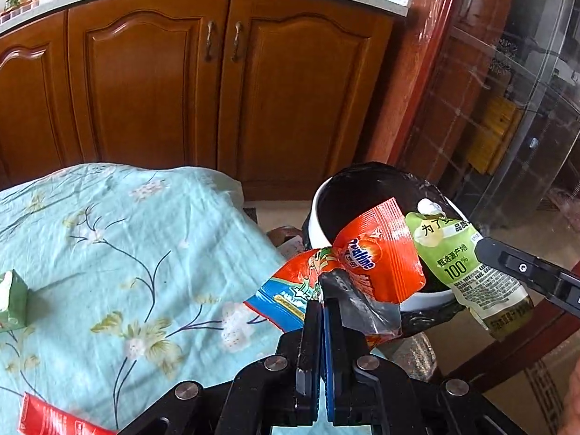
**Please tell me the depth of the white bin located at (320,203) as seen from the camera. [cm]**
Depth: 31.0 cm.

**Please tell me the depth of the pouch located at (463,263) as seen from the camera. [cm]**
About 17.6 cm from the camera.

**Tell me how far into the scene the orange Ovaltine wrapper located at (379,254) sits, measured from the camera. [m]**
Roughly 0.131 m.

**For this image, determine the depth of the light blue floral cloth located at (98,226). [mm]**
Maybe 252 mm.

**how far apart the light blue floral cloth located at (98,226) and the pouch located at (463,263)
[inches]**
Roughly 13.8 in.

